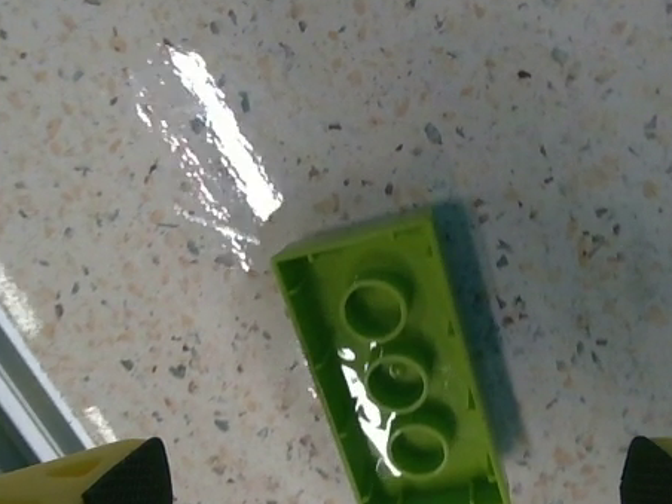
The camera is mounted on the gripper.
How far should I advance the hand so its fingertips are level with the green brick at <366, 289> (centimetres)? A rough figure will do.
3
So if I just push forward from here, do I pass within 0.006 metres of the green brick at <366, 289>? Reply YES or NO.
NO
